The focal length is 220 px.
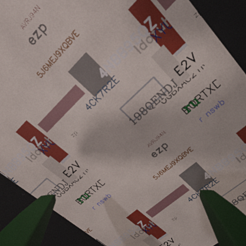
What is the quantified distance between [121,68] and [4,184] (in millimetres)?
136

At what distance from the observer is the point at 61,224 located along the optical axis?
0.636ft

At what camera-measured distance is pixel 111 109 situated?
131 mm

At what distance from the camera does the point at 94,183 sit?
0.496ft

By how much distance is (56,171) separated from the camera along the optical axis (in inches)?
5.81

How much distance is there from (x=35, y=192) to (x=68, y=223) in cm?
5.8

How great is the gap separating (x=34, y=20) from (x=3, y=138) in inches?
2.90

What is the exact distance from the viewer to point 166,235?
0.553 feet

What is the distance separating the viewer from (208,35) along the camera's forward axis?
0.12 meters

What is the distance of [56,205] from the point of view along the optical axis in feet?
0.52

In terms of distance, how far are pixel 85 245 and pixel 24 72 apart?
0.16 meters

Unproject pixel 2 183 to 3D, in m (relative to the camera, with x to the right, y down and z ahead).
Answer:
(-0.097, 0.049, 0.178)

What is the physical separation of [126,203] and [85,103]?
0.08 meters

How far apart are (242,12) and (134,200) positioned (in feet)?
0.46

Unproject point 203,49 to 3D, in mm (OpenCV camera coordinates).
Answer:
(44, -40, 118)

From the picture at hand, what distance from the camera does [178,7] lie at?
110 millimetres

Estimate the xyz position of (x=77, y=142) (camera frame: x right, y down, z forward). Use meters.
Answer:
(-0.029, 0.012, 0.139)

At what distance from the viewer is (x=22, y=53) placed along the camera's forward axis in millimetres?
120
